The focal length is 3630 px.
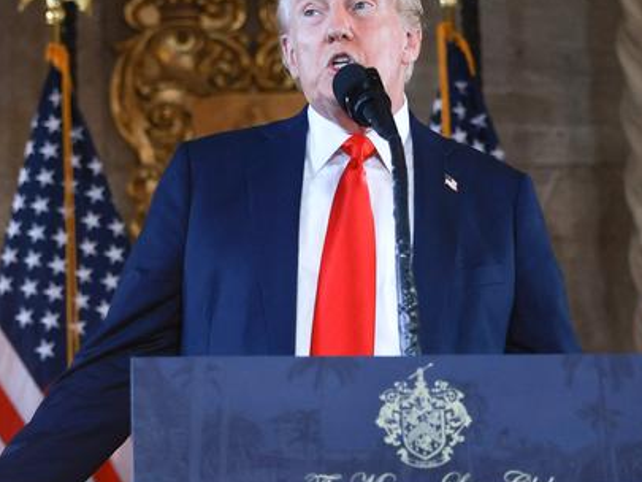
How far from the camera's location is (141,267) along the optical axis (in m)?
5.70

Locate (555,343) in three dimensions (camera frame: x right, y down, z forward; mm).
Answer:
(375, 163, 5794)

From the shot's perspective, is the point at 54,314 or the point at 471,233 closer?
the point at 471,233

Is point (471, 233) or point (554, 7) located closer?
point (471, 233)

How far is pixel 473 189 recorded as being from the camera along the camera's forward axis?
5.92 meters

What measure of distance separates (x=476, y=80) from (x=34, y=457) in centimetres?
731

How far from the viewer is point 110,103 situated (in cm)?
1323

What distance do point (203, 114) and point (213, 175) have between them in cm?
737

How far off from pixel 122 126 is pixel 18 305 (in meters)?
1.47

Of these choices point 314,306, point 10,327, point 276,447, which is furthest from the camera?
point 10,327

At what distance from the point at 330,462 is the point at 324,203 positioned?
6.43ft

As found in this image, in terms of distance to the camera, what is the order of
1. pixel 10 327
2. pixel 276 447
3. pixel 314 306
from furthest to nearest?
pixel 10 327 > pixel 314 306 > pixel 276 447

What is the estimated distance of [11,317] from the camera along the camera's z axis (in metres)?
11.8

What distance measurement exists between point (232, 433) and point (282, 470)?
7 centimetres

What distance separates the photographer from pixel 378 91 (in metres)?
4.92

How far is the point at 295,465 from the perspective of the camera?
3.83 m

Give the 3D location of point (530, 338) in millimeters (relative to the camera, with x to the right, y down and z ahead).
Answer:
(337, 157, 5841)

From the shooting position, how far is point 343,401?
12.7 ft

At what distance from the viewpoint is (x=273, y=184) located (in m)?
5.77

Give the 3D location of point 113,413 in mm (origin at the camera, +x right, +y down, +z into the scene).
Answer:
(-316, 262, 5532)

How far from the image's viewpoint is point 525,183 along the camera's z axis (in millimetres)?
6055

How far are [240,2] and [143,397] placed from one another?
31.7 feet

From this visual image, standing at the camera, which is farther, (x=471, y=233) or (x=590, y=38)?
(x=590, y=38)
